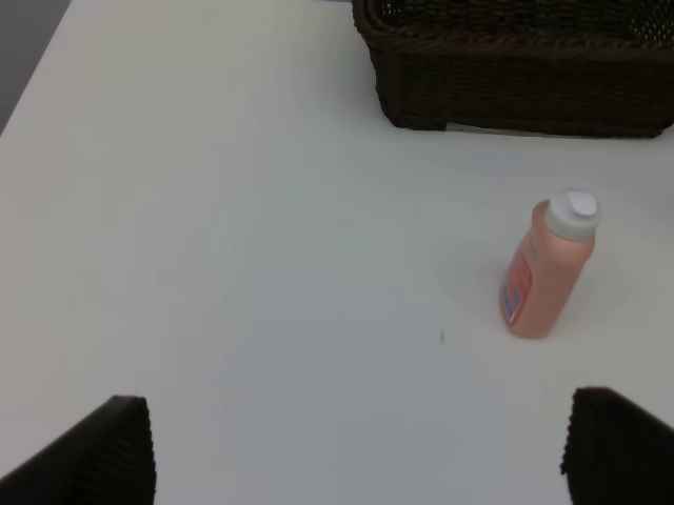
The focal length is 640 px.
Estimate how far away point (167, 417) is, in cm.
37.6
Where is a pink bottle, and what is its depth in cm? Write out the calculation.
Location: (553, 253)
Opposite edges: (517, 250), (579, 275)
Span in the image = √((579 − 517)² + (275 − 250)²) = 67 px
Actual span ≈ 3.8 cm
Depth = focal length × actual span / span in the image = 640 × 3.8 / 67 = 36.3 cm
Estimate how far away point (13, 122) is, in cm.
52.4
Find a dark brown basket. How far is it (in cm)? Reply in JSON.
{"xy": [558, 67], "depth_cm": 45.6}
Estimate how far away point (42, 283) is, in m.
0.430
